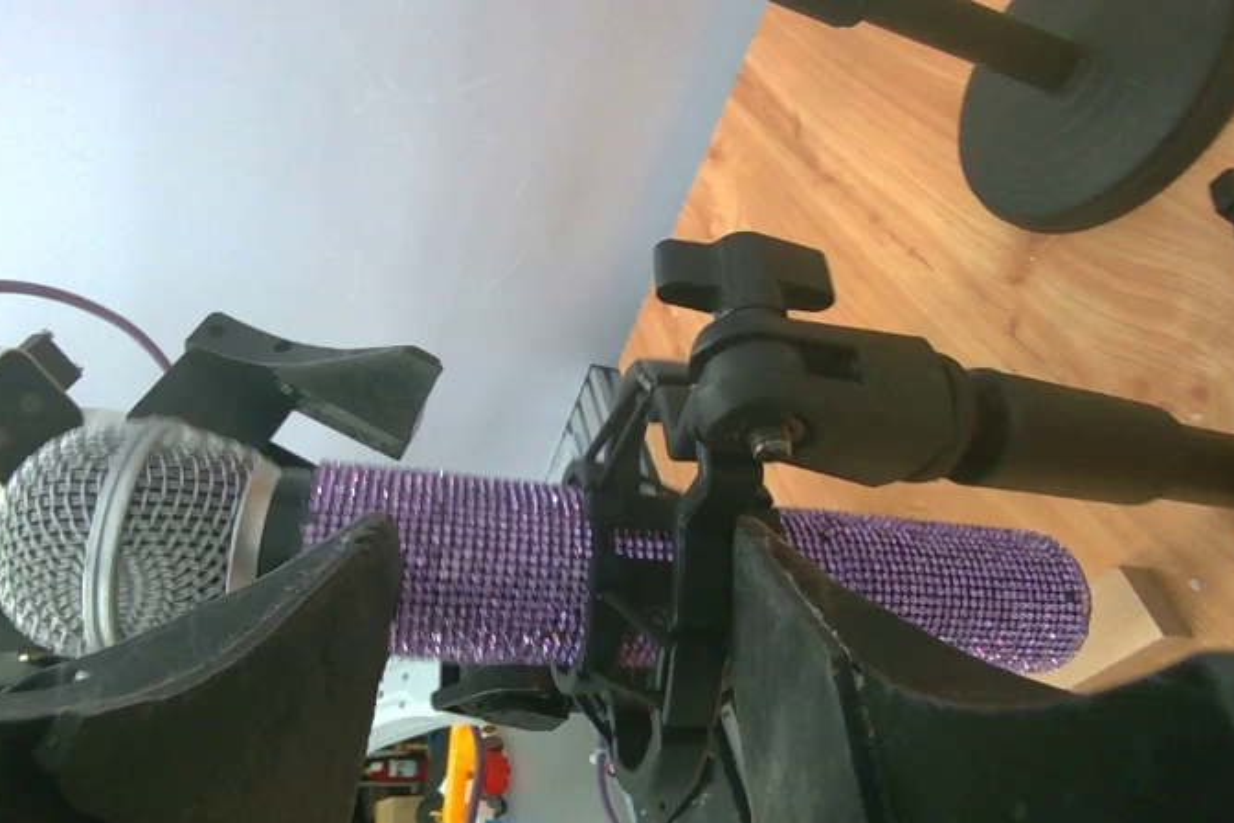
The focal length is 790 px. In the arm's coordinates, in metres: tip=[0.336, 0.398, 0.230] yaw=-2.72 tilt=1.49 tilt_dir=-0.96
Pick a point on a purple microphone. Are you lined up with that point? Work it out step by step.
Purple microphone: pixel (987, 583)
Going straight down, the gripper lands at: (939, 586)
Gap right in the picture ~ 0.003 m
Gap up in the picture ~ 0.001 m
Picture right, in the arm's axes = (cos(yaw), sin(yaw)) = (cos(-2.72), sin(-2.72)) = (-0.912, -0.409)
Picture up, in the arm's axes = (-sin(yaw), cos(yaw)) = (0.409, -0.912)
Move = gap right * picture right + gap up * picture up = 0.003 * (-0.912, -0.409) + 0.001 * (0.409, -0.912) = (-0.002, -0.002) m
Goal = tip + move = (0.336, 0.398) + (-0.002, -0.002) = (0.334, 0.396) m
Length of the move = sqrt((-0.002)**2 + (-0.002)**2) = 0.003 m
Lined up (within 0.02 m)? 0.003 < 0.02, so yes
